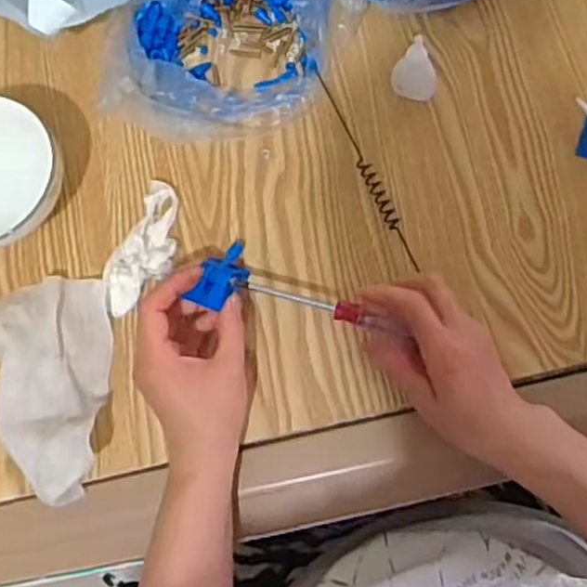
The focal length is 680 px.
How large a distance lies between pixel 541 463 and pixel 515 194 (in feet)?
0.645

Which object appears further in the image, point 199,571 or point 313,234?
point 313,234

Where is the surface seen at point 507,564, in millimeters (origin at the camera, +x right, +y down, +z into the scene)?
(141, 171, 466)

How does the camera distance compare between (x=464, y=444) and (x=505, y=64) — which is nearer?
(x=464, y=444)

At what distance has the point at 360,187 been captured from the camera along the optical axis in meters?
0.524

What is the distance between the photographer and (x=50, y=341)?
530mm

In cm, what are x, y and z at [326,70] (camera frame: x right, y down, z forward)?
(2.8, -18.5, 54.0)

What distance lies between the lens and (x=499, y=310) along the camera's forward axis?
50.4 cm

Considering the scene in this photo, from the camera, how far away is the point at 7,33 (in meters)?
0.581

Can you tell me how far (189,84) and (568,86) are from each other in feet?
1.005

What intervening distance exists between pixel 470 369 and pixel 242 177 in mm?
229

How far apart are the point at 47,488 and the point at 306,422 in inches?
6.83

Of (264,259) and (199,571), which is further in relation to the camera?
(264,259)

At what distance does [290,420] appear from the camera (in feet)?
1.687

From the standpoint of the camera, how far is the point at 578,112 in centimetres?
50.7

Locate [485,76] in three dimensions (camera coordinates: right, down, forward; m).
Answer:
(0.158, -0.178, 0.525)

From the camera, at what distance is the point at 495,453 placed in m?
0.449

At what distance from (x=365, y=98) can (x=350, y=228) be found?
11.0 centimetres

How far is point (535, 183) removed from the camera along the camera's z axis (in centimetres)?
50.9

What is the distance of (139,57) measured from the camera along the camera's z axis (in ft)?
1.764

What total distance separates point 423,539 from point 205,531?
0.151 meters
